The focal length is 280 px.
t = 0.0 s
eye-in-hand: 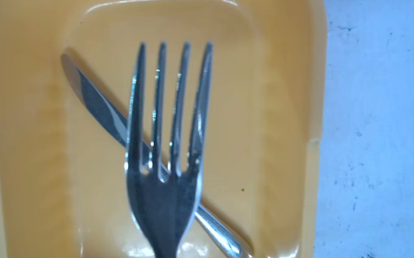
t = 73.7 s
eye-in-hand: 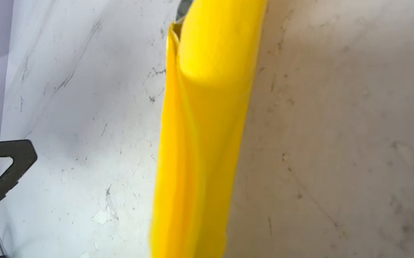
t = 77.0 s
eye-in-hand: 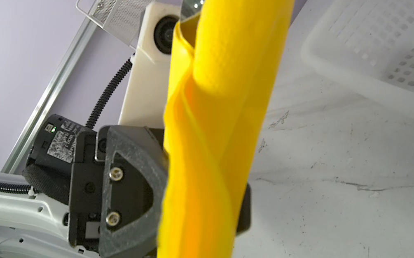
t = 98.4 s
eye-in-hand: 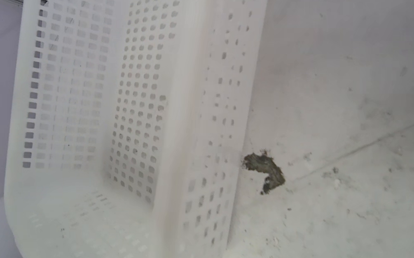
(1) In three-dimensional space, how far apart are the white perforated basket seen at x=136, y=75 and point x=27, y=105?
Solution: 12.4 cm
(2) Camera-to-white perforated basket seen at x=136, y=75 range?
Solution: 29.7 cm
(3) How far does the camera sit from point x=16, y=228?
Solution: 24.2 cm
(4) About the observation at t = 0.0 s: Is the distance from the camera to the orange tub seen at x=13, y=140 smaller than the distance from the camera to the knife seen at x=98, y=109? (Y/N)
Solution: Y
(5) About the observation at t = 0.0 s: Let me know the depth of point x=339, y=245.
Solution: 21.1 cm
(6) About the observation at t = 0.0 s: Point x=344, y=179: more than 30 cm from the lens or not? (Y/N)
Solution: N
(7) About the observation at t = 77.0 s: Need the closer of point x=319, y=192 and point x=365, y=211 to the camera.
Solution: Point x=365, y=211
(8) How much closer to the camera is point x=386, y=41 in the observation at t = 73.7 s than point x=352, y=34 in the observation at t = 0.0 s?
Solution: 9.2 cm
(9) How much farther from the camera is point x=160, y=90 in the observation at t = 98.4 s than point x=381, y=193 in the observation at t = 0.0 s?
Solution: 6.3 cm
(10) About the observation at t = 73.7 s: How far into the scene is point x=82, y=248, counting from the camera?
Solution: 22.9 cm
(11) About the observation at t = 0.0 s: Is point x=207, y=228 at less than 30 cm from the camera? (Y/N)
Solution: Y
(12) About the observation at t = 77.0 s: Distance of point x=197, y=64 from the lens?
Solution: 7.8 cm
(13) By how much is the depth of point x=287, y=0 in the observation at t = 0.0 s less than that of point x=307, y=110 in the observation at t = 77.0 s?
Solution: 36.8 cm
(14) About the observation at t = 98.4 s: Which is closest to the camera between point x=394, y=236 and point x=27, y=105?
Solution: Point x=394, y=236
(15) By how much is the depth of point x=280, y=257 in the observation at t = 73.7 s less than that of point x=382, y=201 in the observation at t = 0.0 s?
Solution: 9.1 cm
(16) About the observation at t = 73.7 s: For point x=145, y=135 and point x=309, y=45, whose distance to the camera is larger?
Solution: Point x=145, y=135
